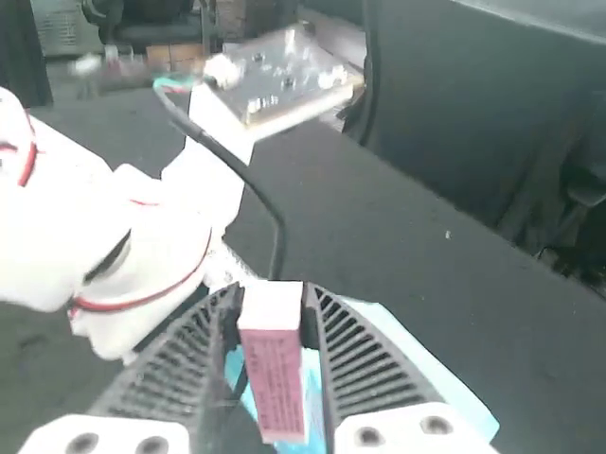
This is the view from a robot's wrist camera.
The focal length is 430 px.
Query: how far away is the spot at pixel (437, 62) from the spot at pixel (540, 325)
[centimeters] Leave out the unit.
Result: 48.7
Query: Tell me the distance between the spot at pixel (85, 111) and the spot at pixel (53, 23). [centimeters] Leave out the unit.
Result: 191.2
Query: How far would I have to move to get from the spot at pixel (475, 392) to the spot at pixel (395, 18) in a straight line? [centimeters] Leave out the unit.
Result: 62.0
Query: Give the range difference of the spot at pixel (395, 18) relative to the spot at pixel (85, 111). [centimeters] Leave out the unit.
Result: 20.2
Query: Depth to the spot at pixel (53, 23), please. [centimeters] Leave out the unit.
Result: 198.1
